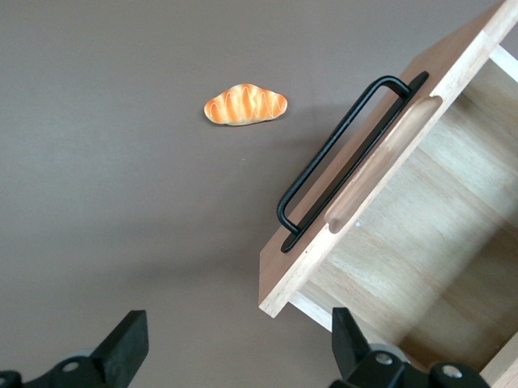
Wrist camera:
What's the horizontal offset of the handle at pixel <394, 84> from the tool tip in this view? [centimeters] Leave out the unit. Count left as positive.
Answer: -12.6
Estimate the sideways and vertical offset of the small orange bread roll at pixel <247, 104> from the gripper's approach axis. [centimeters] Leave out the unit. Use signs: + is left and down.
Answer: (0.8, -14.3)
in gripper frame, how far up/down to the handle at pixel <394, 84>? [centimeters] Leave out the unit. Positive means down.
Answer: -13.1
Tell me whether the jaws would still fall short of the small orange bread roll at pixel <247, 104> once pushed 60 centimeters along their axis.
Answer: no
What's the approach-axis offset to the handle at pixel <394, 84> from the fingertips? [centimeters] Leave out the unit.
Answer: 12.5
